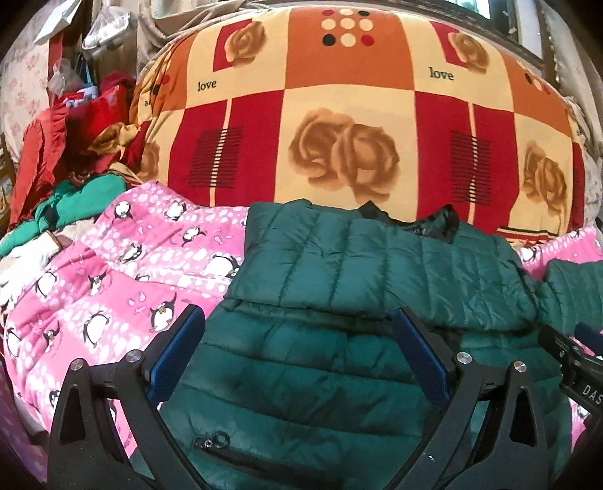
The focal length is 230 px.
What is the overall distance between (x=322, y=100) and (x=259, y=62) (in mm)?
179

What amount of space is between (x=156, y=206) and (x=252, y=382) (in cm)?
39.9

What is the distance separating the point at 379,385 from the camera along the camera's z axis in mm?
155

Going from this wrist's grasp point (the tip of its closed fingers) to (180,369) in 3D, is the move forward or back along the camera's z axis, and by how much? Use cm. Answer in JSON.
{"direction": "back", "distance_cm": 5.1}

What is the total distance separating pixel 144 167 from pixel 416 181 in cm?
62.7

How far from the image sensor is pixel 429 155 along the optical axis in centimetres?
35.6

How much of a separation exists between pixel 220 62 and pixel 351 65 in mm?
301

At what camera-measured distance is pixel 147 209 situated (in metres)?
0.393

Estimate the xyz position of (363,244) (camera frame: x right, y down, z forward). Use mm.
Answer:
(78, -4, 271)

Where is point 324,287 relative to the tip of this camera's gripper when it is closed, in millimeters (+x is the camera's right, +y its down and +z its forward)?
(24, 2, 82)

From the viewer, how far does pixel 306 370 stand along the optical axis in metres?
0.170

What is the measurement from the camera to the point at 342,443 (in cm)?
12.0

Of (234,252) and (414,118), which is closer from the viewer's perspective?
(234,252)

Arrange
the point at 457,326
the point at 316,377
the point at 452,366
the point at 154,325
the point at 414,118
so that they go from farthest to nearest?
the point at 414,118
the point at 154,325
the point at 457,326
the point at 316,377
the point at 452,366

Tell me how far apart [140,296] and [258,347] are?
20.0 cm

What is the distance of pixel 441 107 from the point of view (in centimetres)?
32.8

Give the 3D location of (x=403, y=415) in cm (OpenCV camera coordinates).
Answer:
(8.2, 13.2, 13.3)

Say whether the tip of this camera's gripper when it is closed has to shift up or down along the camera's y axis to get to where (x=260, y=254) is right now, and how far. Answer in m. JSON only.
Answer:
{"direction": "up", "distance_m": 0.026}

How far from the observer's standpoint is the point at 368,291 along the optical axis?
209 millimetres

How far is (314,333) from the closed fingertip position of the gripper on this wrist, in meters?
0.080

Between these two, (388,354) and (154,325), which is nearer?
(388,354)

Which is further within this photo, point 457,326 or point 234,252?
point 234,252

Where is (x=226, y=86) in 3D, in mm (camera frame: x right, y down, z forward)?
(-164, -364, 419)

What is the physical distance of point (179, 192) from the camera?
46.4 cm

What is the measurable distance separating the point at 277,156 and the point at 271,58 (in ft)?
0.779

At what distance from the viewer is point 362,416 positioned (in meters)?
0.136

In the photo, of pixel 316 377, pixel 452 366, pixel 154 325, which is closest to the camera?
pixel 452 366
